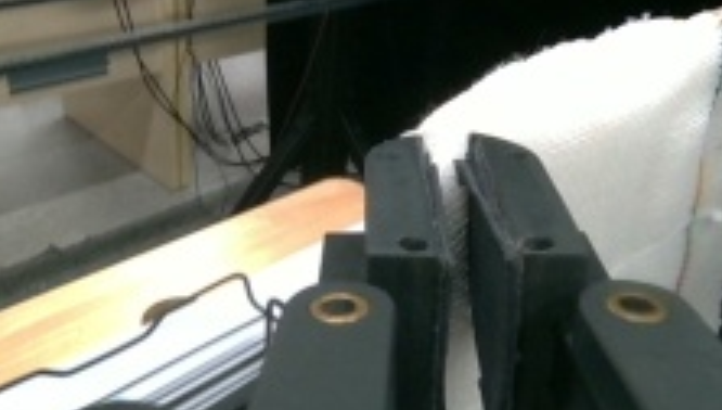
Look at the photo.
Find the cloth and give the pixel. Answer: [613, 141]
